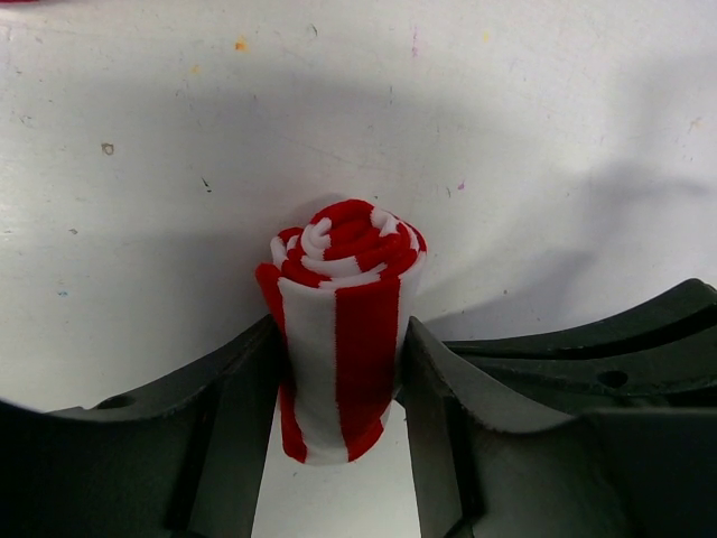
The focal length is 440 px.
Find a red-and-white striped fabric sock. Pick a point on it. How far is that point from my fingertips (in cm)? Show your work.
Where the fingertips would meet: at (339, 324), depth ≈ 14.9 cm
Red-and-white striped fabric sock: at (340, 285), depth ≈ 11.4 cm
Forward = object depth − fingertip depth = 11.4 − 14.9 = -3.5 cm
Right of the fingertips ≈ 0.2 cm
Down from the fingertips ≈ -1.4 cm
Straight-line distance = √(forward² + right² + down²) = √((-3.5)² + 0.2² + (-1.4)²) = 3.8 cm
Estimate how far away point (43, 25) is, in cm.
9.5
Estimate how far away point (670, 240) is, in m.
0.290
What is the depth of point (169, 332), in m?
0.134
